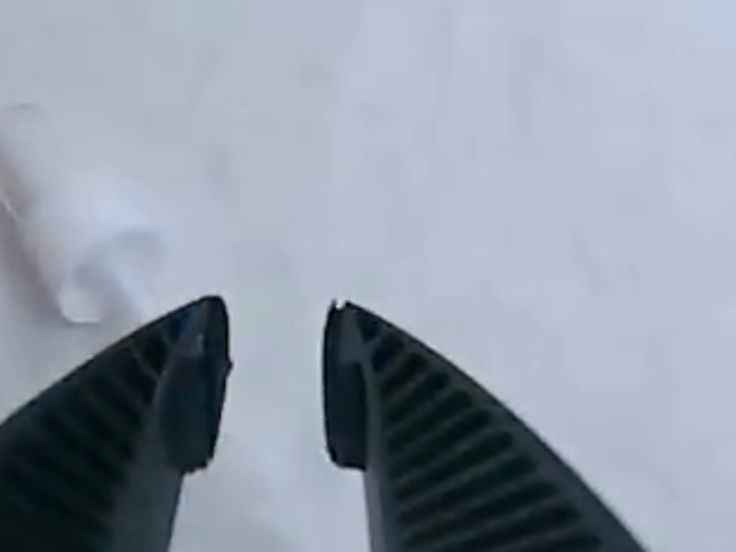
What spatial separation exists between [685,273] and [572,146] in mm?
36

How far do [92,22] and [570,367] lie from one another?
13.1 cm

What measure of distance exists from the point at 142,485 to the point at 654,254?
0.14 m

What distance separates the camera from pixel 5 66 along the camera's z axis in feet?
0.76

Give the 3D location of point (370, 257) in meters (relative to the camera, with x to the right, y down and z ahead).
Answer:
(0.000, -0.004, 0.214)

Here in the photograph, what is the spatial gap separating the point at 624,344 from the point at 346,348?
0.310 ft

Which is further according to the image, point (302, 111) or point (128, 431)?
point (302, 111)

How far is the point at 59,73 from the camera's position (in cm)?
23.1

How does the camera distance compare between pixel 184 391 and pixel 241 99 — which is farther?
pixel 241 99

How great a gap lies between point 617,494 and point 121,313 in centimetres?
9.7

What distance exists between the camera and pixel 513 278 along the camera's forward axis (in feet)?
0.70

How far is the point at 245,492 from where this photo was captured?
18.9 cm

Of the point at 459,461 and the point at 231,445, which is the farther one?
the point at 231,445

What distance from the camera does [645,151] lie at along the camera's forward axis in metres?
0.23

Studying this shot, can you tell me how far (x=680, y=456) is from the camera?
199 millimetres

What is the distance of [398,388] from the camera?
0.12m

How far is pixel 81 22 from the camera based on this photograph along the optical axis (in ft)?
0.78

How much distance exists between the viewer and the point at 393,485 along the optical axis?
0.11 metres

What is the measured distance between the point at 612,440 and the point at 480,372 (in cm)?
2.6

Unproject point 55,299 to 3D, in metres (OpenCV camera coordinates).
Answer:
(-0.059, 0.005, 0.198)

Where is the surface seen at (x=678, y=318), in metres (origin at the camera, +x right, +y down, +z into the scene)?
(0.060, 0.008, 0.212)
